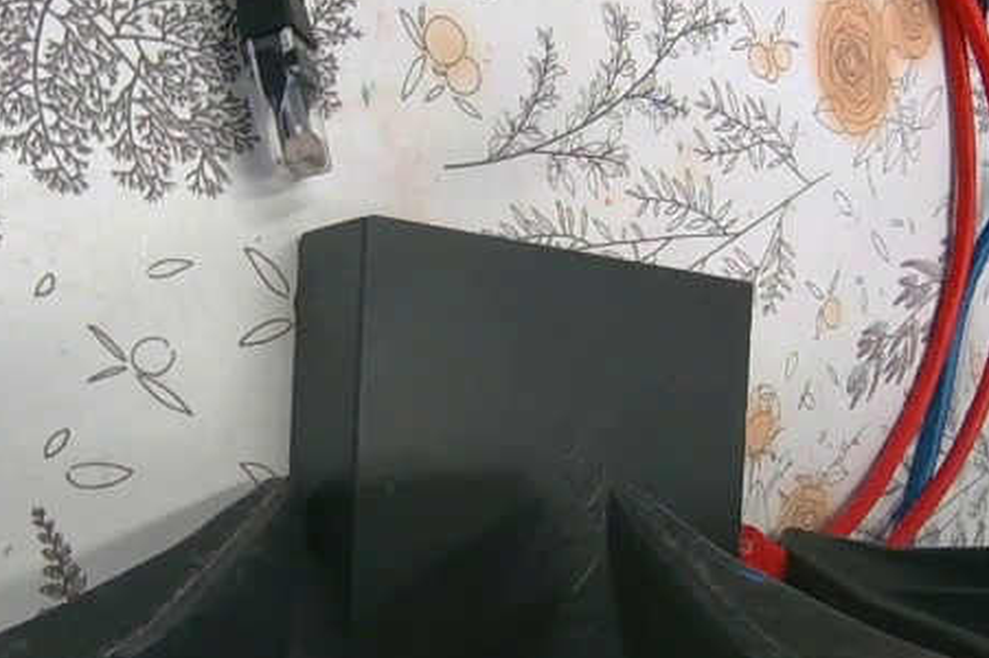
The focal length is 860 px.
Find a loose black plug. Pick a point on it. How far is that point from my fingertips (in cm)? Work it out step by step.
Where the fingertips would meet: at (457, 504), depth ≈ 14.9 cm
Loose black plug: at (281, 77), depth ≈ 13.8 cm
Ahead = object depth - fingertip depth = 13.8 - 14.9 = -1.1 cm
Right of the fingertips ≈ -2.8 cm
Down from the fingertips ≈ -7.0 cm
Distance = √(ahead² + right² + down²) = √((-1.1)² + (-2.8)² + (-7.0)²) = 7.6 cm
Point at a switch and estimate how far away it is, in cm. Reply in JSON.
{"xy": [516, 439], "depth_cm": 15.2}
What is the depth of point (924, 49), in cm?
28.4
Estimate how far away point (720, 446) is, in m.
0.185
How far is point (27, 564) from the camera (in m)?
0.131
